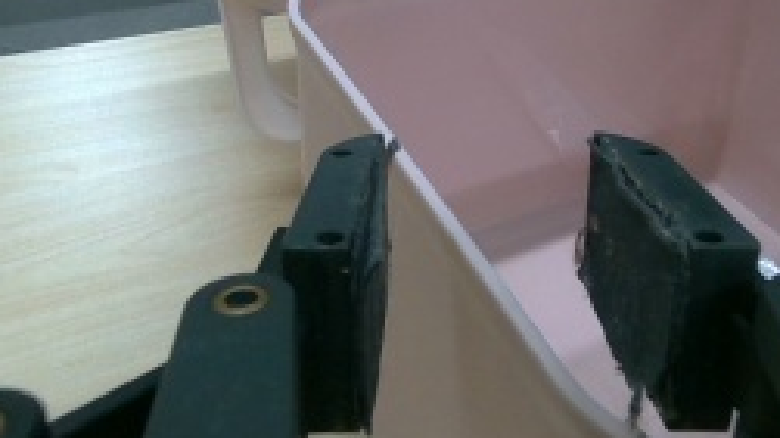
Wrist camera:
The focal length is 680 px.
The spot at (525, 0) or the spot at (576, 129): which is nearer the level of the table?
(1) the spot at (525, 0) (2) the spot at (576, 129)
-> 2
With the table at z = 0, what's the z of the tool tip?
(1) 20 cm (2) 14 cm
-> 2
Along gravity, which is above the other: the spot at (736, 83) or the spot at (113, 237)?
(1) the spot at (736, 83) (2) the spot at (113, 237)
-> 1
